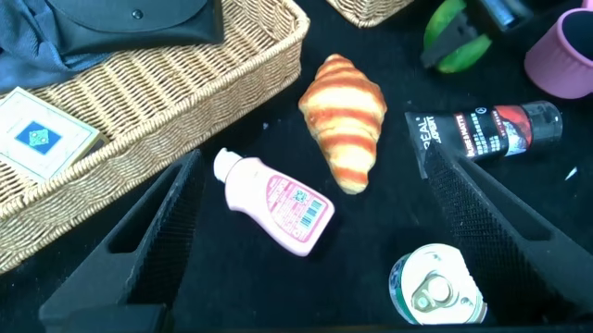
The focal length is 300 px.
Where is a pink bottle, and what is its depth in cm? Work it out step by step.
Pixel: (291, 211)
Edges: (214, 168), (321, 232)
Size in pixels = √((321 - 214)² + (232 - 168)²) = 125 px
Physical size ≈ 10.8 cm
Depth = focal length · physical size / size in pixels = 300 · 10.8 / 125 = 25.9 cm
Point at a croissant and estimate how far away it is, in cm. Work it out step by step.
Pixel: (343, 106)
Edges: (316, 139), (384, 102)
Size in pixels = √((384 - 316)² + (139 - 102)²) = 77 px
Physical size ≈ 7.5 cm
Depth = focal length · physical size / size in pixels = 300 · 7.5 / 77 = 29.2 cm
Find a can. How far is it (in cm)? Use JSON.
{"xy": [435, 294], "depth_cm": 22.5}
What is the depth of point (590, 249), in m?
0.277
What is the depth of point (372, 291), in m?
0.253
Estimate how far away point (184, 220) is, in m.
0.095
